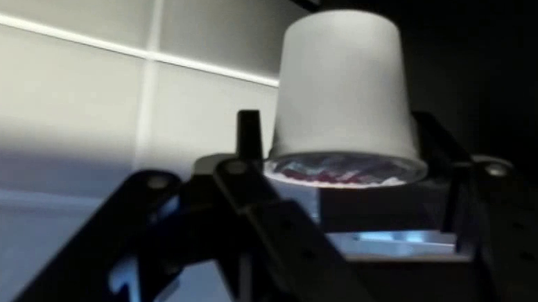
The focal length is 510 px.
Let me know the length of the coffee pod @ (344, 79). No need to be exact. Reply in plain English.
It measures roughly 2 inches.

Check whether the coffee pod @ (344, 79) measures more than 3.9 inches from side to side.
no

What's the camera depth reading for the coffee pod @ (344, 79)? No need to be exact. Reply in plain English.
Maybe 6 inches.

